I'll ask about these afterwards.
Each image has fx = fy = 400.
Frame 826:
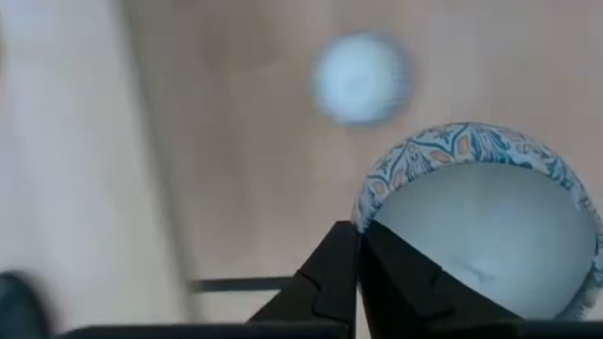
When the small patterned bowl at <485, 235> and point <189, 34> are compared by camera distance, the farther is point <189, 34>.
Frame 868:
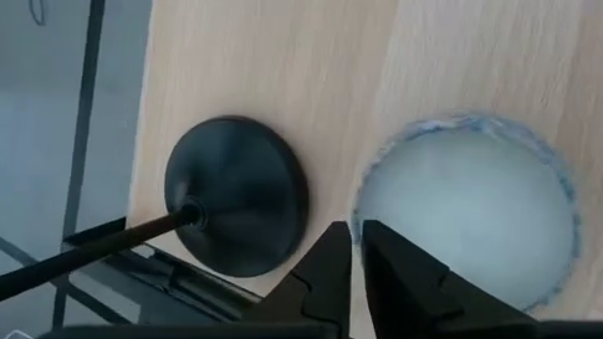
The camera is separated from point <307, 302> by 6.4 centimetres.
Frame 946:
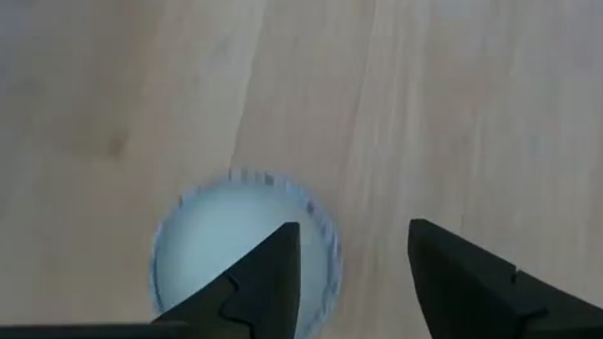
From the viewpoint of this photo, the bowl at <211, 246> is 12.9 centimetres away.
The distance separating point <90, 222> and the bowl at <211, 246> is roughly 7.3 centimetres.
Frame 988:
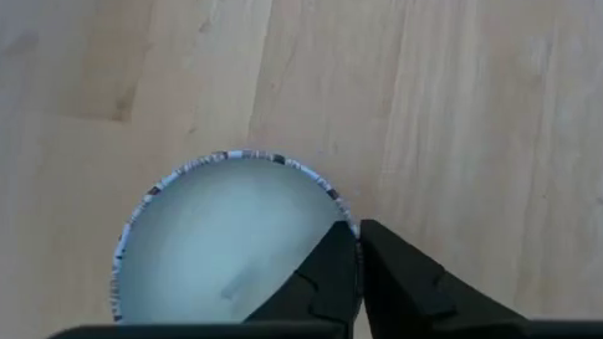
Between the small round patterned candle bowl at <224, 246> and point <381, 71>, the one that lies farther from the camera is point <381, 71>.
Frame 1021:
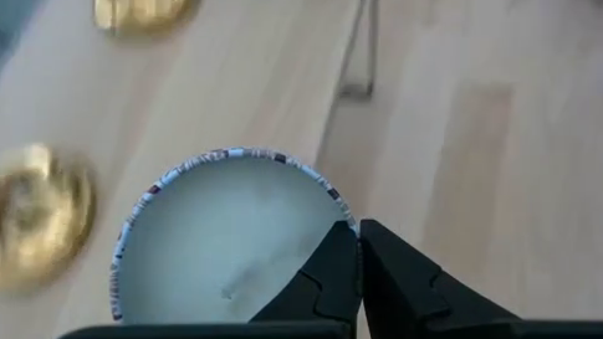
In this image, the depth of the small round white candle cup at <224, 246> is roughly 11.3 centimetres.
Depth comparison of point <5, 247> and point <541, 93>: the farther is point <541, 93>.
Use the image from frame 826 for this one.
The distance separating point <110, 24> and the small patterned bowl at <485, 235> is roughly 18.2 centimetres.
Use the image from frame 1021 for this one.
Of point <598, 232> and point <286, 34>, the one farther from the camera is point <598, 232>.
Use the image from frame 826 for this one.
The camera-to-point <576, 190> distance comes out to 10.2 centimetres.
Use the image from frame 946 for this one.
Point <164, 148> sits 17.2 centimetres from the camera.
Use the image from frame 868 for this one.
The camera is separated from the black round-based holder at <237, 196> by 15.8 centimetres.
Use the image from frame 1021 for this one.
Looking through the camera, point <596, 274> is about 27.2 centimetres away.
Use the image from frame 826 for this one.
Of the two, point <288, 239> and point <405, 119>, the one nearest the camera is point <405, 119>.
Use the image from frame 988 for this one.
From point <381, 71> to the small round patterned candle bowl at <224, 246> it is 7.6 centimetres.
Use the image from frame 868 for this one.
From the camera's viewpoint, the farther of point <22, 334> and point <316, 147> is point <22, 334>.
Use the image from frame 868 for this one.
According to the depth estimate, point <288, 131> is 16.2 centimetres from the camera.
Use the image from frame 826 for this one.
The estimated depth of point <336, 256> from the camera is 8.2 centimetres.
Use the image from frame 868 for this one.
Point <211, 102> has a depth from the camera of 17.4 centimetres.
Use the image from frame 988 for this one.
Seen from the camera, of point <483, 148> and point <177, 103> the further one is point <177, 103>.
